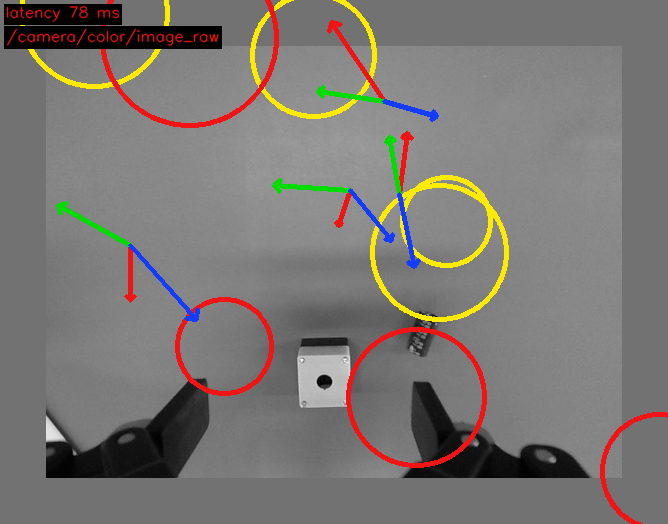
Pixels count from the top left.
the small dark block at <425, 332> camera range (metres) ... 0.505
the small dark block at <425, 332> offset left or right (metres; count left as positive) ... -0.143
